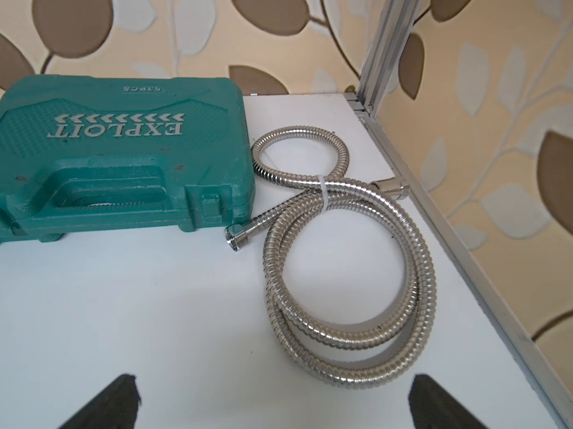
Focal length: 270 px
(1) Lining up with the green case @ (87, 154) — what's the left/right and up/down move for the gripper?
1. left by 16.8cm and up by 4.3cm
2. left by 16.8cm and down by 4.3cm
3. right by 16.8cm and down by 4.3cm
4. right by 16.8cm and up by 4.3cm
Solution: 1. left by 16.8cm and up by 4.3cm
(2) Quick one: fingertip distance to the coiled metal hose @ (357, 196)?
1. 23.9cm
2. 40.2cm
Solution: 1. 23.9cm
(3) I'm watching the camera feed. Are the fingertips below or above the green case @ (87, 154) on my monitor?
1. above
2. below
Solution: 2. below
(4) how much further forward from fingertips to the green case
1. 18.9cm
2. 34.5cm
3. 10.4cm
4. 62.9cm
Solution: 1. 18.9cm
